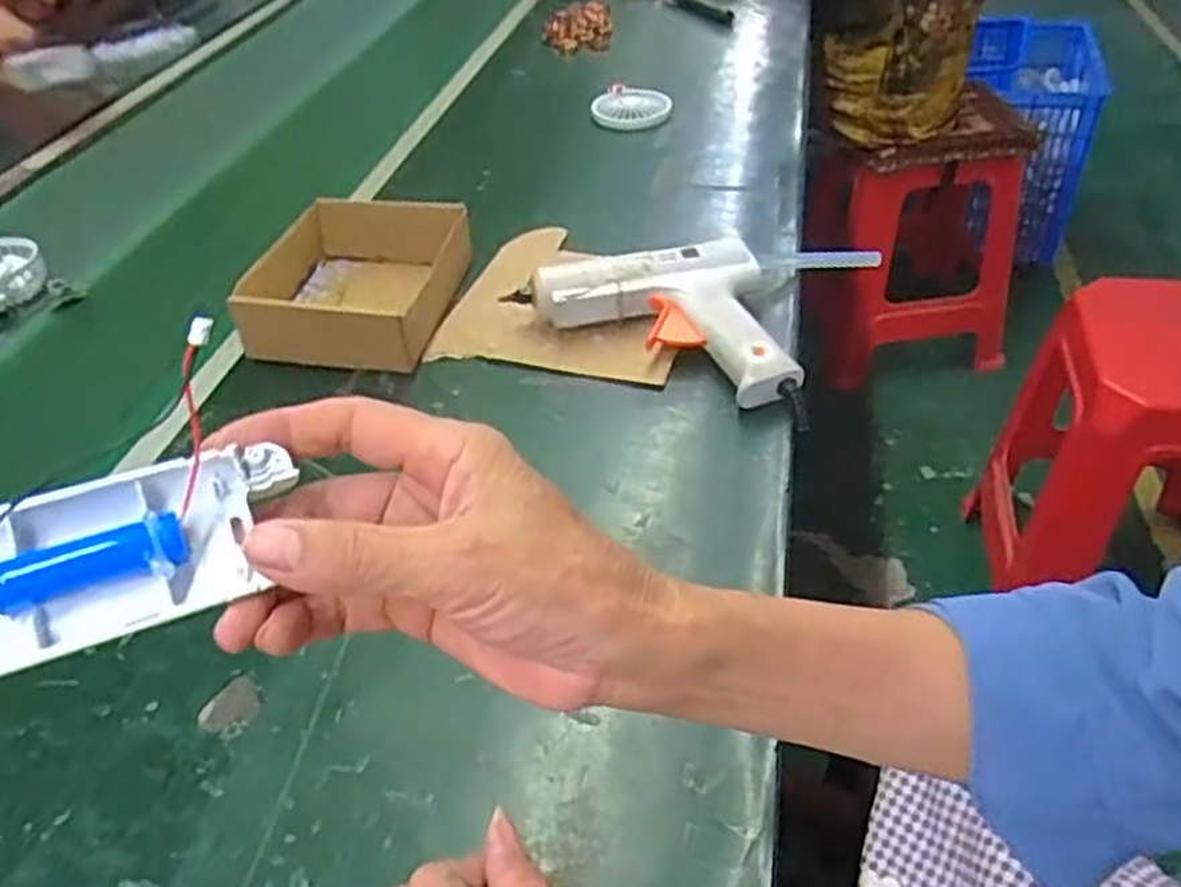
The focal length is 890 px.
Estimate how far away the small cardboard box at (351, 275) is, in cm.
70.6
